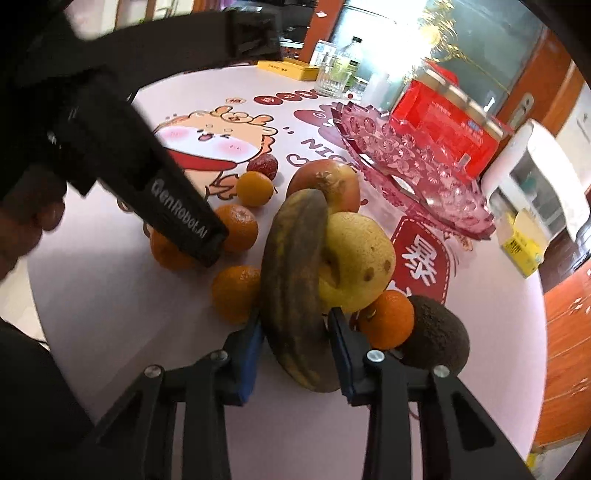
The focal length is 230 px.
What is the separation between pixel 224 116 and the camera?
0.984 feet

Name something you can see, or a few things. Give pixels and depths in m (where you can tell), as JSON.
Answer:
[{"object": "yellow box", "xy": [521, 244]}, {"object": "browned banana", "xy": [296, 292], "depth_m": 0.099}, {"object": "pink cut-glass fruit tray", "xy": [414, 163]}, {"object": "dark avocado", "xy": [438, 336], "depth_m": 0.135}, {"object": "red box", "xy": [447, 122], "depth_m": 0.376}, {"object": "yellow pear", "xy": [355, 259], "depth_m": 0.121}]

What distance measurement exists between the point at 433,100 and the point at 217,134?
0.473 metres

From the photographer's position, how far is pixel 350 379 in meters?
0.067

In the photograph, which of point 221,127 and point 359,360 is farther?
point 221,127

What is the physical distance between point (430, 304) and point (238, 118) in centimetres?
35.5

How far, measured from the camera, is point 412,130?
0.328 metres

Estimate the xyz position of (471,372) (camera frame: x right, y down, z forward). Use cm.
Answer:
(20.2, 13.5, 17.4)

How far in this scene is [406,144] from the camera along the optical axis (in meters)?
0.335

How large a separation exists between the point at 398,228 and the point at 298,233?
19.5 centimetres

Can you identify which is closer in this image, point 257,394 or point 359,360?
point 359,360

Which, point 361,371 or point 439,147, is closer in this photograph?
point 361,371

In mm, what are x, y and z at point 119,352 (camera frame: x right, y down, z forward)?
(-126, 70, 113)

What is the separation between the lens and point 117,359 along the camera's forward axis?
4.31 inches

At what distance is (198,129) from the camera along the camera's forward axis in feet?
0.869

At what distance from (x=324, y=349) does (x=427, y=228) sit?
25.1cm

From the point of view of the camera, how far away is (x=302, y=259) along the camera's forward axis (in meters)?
0.104

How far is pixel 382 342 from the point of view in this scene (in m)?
0.143
